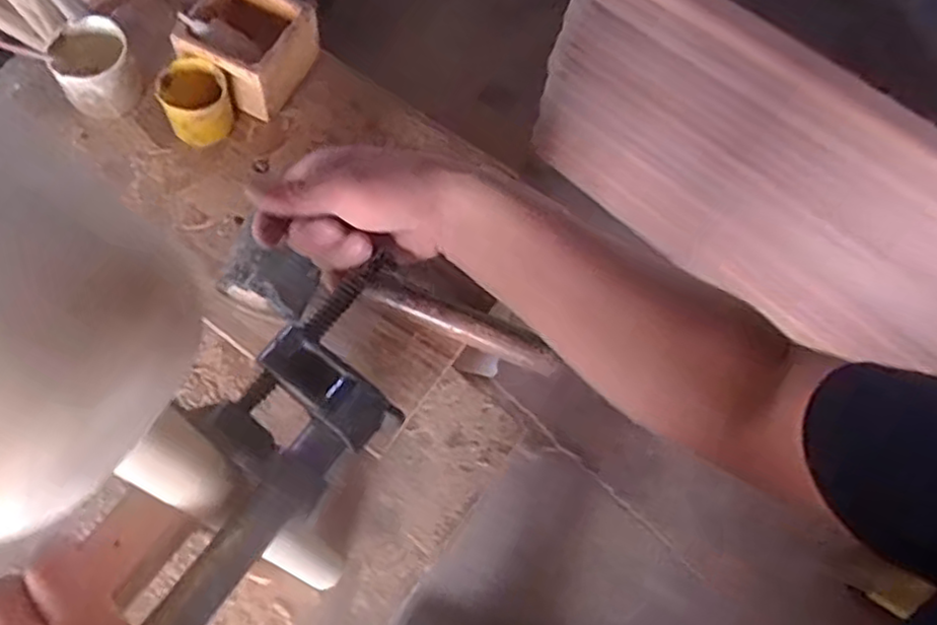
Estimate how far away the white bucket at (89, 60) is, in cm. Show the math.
Edge pixels: (77, 19), (110, 119)
Real span ≈ 12.3 cm
Span in the image = √((110 - 77)² + (119 - 19)²) = 105 px
Focal length ≈ 700 px
Distance = focal length · real span / span in the image = 700 · 12.3 / 105 = 82.0 cm
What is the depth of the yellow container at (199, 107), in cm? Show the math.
Edge pixels: (195, 55), (195, 147)
Real span ≈ 10.7 cm
Span in the image = 147 - 55 = 92 px
Distance = focal length · real span / span in the image = 700 · 10.7 / 92 = 81.4 cm
